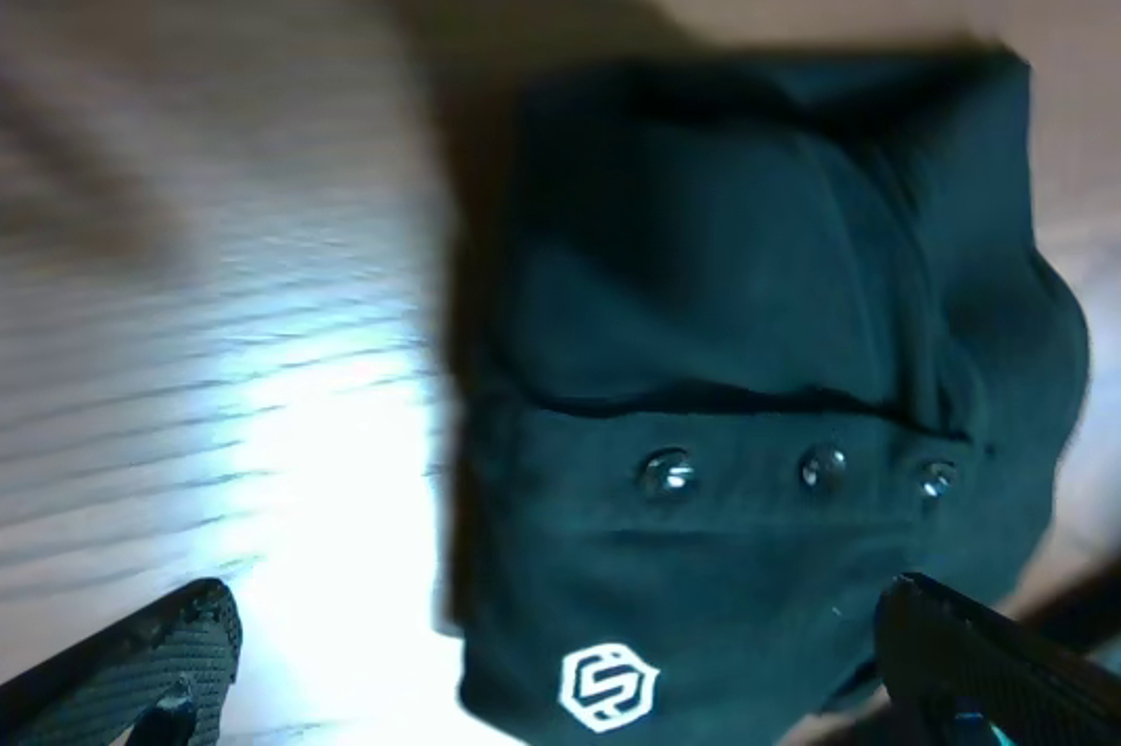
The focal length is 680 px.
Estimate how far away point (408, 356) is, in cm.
16.4
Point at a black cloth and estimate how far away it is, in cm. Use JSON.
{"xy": [789, 320], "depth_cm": 14.6}
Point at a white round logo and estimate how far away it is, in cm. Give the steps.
Position in the image: (607, 684)
Edge pixels: (560, 683), (654, 693)
Apparent size = √((654 - 560)² + (693 - 683)²) = 95 px
Physical size ≈ 2.2 cm
Distance = focal length × physical size / apparent size = 680 × 2.2 / 95 = 15.7 cm
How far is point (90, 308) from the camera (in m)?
0.133
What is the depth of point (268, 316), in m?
0.148
